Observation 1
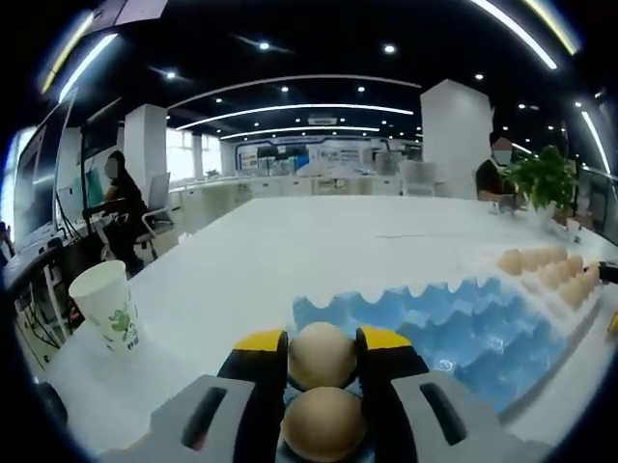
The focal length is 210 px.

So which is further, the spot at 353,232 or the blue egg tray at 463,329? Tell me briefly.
I think the spot at 353,232.
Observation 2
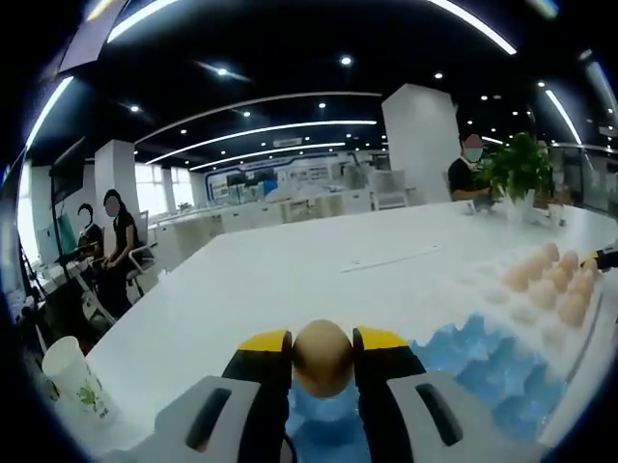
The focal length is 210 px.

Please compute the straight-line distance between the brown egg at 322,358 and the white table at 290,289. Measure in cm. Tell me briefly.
Around 25.7 cm, point to point.
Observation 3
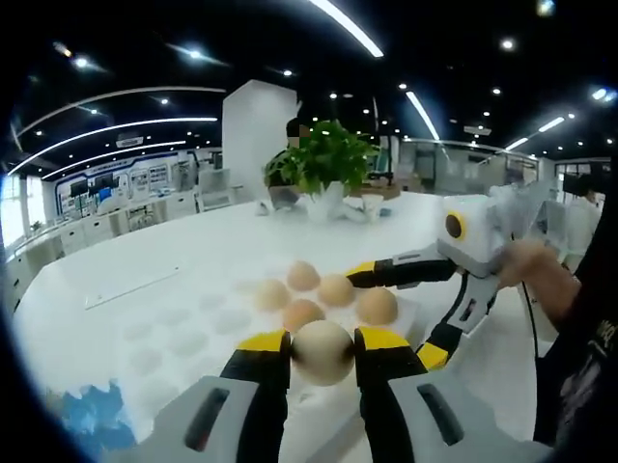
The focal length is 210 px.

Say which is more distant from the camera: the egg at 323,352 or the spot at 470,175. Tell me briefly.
The spot at 470,175 is deeper.
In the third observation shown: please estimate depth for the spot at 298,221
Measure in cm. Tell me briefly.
Somewhere near 68.0 cm.
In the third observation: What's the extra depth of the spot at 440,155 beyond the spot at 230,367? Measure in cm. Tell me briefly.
Roughly 488.6 cm farther from the camera.
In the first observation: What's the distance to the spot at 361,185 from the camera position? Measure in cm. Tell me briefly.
I'd estimate 286.8 cm.
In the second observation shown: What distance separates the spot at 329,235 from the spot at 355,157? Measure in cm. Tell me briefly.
Close to 492.6 cm.
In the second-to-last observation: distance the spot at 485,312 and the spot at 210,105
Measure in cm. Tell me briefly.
About 427.8 cm.
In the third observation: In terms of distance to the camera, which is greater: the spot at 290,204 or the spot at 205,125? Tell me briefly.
I'd go with the spot at 205,125.
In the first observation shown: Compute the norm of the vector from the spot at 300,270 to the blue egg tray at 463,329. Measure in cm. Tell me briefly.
Close to 22.5 cm.
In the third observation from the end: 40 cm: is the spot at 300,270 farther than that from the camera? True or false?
False
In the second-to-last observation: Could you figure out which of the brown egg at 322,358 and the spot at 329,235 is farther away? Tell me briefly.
The spot at 329,235 sits farther back.
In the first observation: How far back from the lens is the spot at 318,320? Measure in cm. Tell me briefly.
Its depth is about 15.9 cm.
